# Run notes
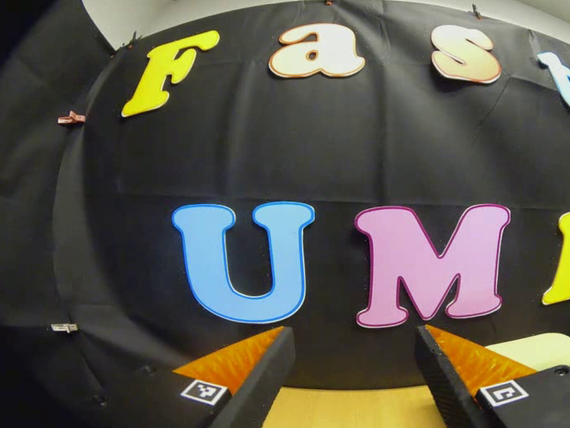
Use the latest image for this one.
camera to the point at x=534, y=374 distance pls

about 0.043 metres

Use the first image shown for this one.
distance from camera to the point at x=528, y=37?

about 0.373 metres

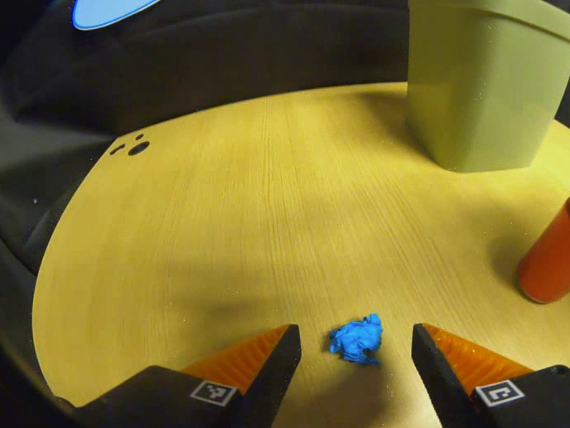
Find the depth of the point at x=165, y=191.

about 0.358 metres

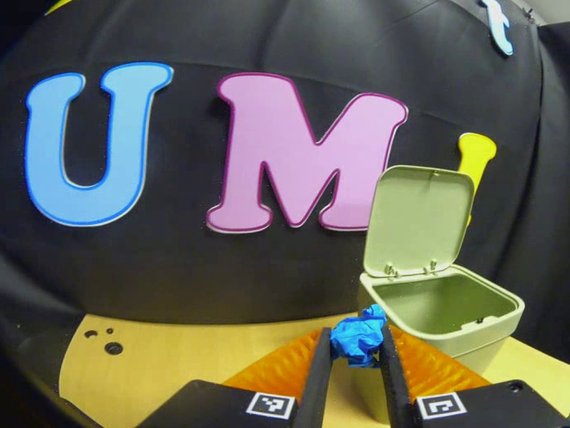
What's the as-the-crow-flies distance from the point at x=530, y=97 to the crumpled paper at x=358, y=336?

about 0.994 metres

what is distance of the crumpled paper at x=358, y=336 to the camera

about 0.117 metres

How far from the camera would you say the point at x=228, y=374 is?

about 0.444 metres

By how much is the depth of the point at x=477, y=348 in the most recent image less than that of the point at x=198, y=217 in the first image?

0.343 metres

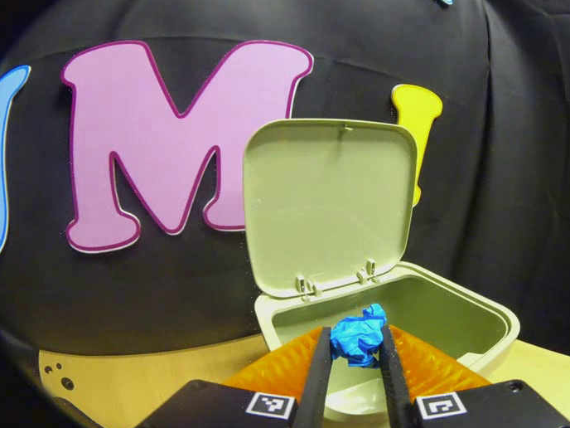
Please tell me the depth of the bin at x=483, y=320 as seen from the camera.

about 0.190 metres

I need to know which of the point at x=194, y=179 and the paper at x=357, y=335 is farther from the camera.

the point at x=194, y=179

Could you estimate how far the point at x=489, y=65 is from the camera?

about 0.517 metres

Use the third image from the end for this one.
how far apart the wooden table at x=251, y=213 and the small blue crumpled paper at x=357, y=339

about 0.185 metres

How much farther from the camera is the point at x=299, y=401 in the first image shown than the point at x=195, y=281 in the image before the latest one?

0.090 metres

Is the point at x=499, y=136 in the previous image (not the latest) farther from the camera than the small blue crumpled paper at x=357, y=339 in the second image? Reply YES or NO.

YES

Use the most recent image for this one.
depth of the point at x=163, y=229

about 0.339 metres

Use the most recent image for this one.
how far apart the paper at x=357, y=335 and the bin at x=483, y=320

about 0.178 metres

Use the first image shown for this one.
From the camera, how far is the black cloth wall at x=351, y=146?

about 0.509 metres

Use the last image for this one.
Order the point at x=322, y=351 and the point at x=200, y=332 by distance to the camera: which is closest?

the point at x=322, y=351

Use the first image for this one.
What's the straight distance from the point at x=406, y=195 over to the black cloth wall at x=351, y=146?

about 0.162 metres

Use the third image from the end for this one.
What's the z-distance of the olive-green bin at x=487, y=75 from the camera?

about 0.169 metres

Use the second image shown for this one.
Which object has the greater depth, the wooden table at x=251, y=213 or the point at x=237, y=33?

the point at x=237, y=33

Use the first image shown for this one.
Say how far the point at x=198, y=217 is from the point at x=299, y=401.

about 0.624 metres

